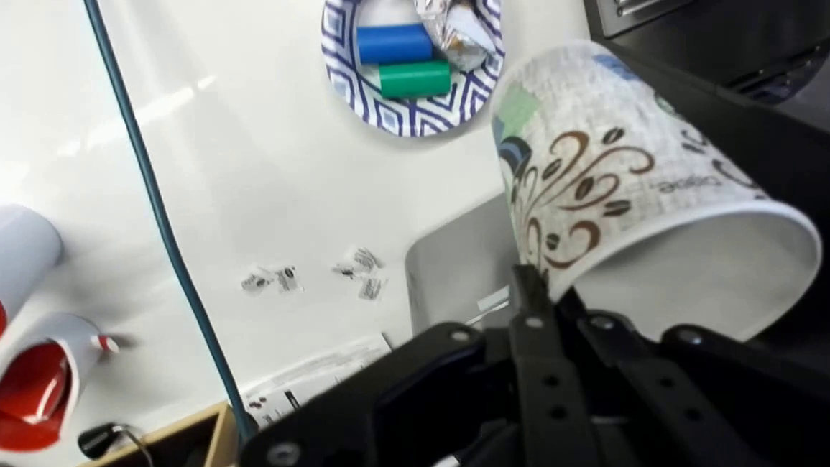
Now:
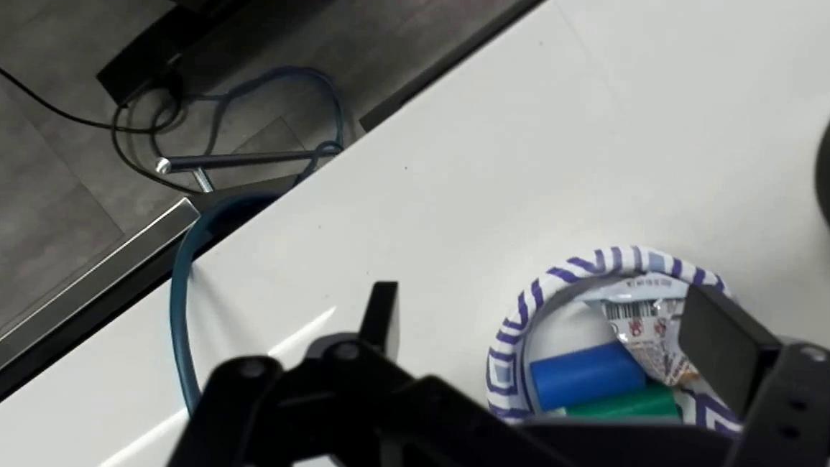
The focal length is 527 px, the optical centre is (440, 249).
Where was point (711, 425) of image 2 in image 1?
[469, 94]
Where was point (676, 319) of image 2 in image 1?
[454, 1]
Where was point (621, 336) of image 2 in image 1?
[419, 11]
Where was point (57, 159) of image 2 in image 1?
out of view
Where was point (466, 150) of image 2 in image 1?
out of view
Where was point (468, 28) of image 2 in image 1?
out of view
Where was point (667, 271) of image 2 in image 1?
out of view
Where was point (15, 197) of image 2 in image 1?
out of view
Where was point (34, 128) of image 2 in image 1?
out of view
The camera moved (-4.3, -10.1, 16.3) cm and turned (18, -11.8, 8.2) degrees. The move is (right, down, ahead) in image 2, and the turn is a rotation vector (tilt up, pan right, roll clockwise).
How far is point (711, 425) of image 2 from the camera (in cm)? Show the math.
Same point in image 1: (469, 94)
Lens distortion: small
With the camera's turn undone = (469, 94) rotated by (-18, 11.8, -8.2) degrees = (567, 252)
Disparity in y = 252 - 425 = -173 px
Pixels from centre = 252 - 249 = 3 px
Depth = (focal length · move down - pixels from centre · move ahead) / disparity = (527 · (-10.1) - 3 · 16.3) / (-173) = (-5322.7 - 48.9) / (-173) = -5371.6 / (-173) = 31.0 cm
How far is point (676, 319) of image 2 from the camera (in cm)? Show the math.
Same point in image 1: (454, 1)
Lens distortion: small
With the camera's turn undone = (454, 1) rotated by (-18, 11.8, -8.2) degrees = (537, 173)
Disparity in y = 173 - 319 = -146 px
Pixels from centre = 173 - 249 = -76 px
Depth = (focal length · move down - pixels from centre · move ahead) / disparity = (527 · (-10.1) - (-76) · 16.3) / (-146) = (-5322.7 - (-1238.8)) / (-146) = -4083.9 / (-146) = 28.0 cm
